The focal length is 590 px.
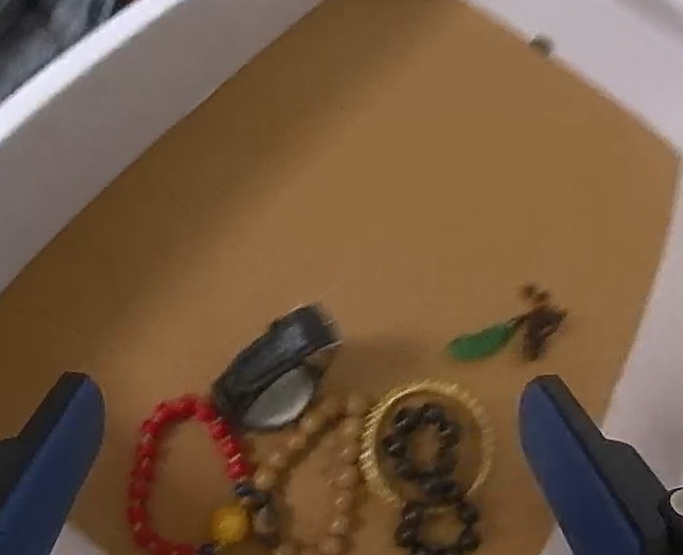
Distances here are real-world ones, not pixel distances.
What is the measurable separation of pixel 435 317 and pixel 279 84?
0.551ft

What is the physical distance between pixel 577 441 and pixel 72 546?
19.4 cm

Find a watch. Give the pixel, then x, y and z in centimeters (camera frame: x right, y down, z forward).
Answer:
[280,362], at (-2.2, 3.2, 21.8)

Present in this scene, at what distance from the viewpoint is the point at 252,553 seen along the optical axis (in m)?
0.242

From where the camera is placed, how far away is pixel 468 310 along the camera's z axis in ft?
1.028

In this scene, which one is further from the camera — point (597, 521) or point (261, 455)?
point (261, 455)

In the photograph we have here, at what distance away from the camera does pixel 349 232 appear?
1.038 ft

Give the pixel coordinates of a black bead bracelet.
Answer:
(431, 477)

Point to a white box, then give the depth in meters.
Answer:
[140,50], 0.235 meters

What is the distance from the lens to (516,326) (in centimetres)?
31.1

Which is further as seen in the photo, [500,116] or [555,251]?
[500,116]

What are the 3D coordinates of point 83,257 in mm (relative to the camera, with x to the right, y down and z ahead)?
(-129, -8, 275)

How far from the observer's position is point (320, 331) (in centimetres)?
21.6

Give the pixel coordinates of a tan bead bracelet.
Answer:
(313, 499)

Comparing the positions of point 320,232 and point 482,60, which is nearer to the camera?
point 320,232

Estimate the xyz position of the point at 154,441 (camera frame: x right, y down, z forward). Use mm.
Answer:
(-82, 75, 248)

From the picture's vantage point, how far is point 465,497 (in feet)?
0.874

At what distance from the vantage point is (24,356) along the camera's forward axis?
250 millimetres

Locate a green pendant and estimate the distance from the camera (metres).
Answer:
(488, 344), 0.302 metres

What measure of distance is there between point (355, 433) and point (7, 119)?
0.203 metres

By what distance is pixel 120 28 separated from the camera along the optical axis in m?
0.220

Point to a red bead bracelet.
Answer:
(179, 477)

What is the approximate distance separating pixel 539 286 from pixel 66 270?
0.846ft
